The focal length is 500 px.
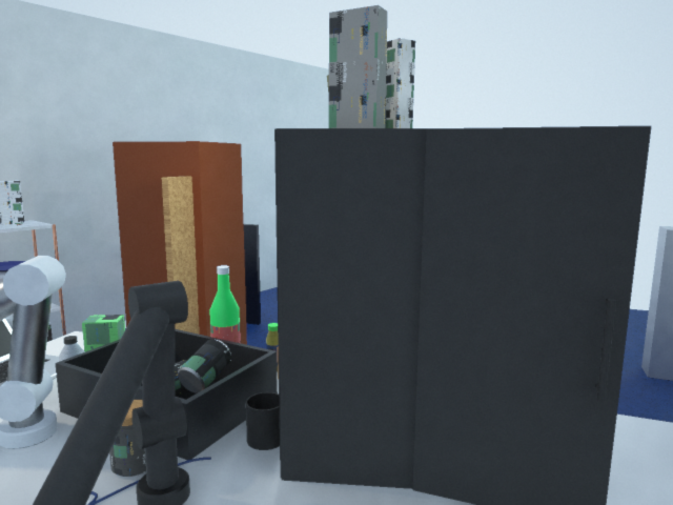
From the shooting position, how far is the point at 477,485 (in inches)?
33.16

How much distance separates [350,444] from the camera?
0.89 m

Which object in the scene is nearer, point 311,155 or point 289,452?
point 311,155

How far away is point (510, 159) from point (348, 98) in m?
0.28

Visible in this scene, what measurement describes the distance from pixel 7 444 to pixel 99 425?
0.58 meters

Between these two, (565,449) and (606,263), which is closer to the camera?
(606,263)

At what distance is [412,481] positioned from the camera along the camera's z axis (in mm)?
890

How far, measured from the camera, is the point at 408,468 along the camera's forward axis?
886 mm

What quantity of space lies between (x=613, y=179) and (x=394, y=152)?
31.4 cm

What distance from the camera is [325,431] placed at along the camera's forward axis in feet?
2.92

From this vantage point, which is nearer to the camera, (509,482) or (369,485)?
(509,482)

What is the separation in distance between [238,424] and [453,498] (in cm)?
48.4

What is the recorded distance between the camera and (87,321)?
4.301 feet

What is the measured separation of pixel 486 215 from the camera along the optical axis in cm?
76.2

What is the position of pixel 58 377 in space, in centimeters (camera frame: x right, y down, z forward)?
(-63.3, 28.4, 113.5)

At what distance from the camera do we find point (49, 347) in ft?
5.06

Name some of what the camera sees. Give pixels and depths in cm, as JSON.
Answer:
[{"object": "box", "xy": [358, 67], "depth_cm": 81.5}, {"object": "mug", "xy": [263, 421], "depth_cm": 99.6}, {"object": "can", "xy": [204, 365], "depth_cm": 111.3}]

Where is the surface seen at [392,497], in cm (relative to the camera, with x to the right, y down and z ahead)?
(9.8, 42.7, 87.1)
